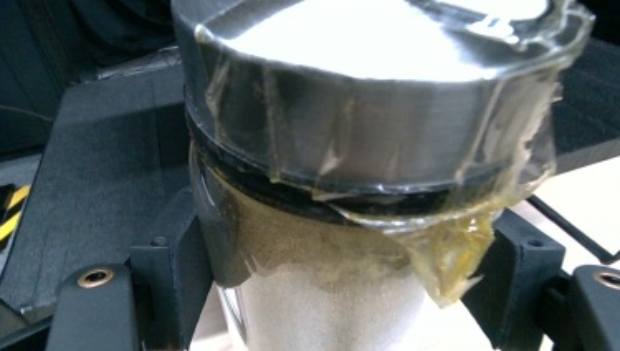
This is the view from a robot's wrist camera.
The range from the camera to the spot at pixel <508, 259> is 0.08 m.
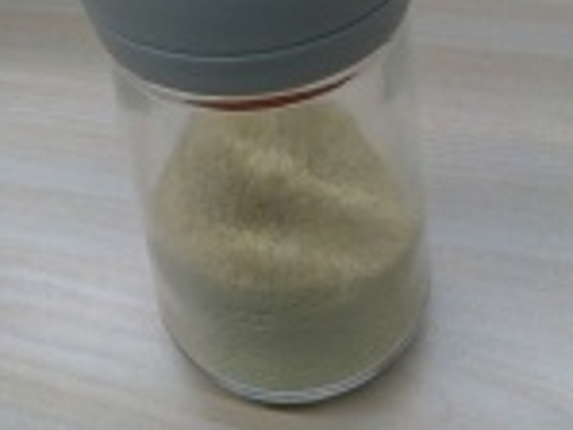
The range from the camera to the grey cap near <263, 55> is 0.12 m.
